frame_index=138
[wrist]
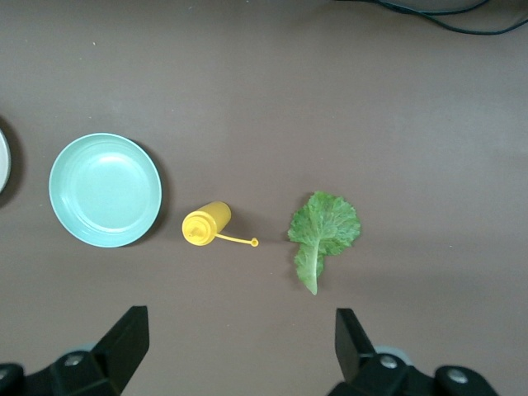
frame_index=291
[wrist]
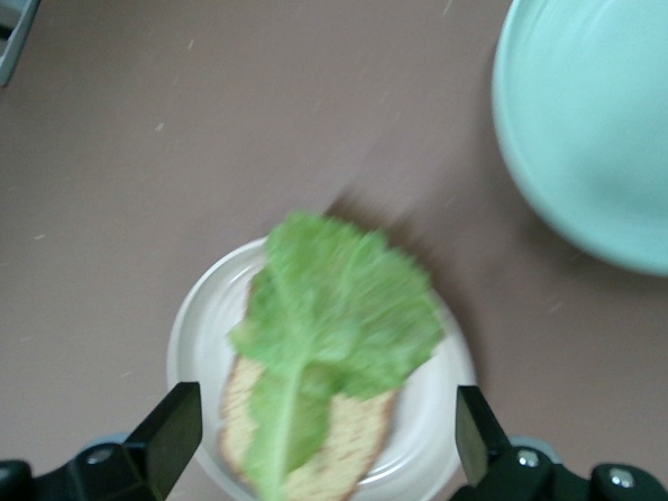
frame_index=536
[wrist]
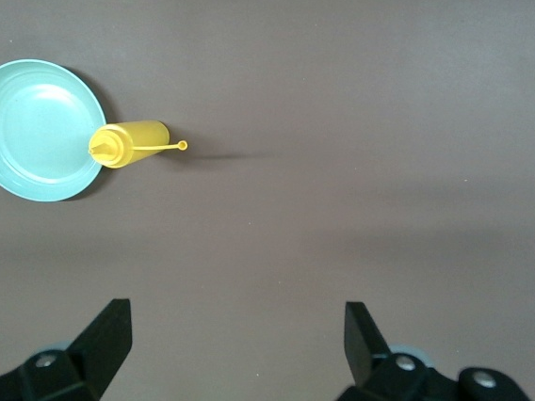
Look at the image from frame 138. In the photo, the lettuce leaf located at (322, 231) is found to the right of the gripper.
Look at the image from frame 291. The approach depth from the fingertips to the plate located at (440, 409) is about 10 centimetres.
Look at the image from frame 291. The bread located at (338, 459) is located 14 centimetres from the end effector's fingertips.
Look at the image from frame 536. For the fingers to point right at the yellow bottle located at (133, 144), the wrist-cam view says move up.
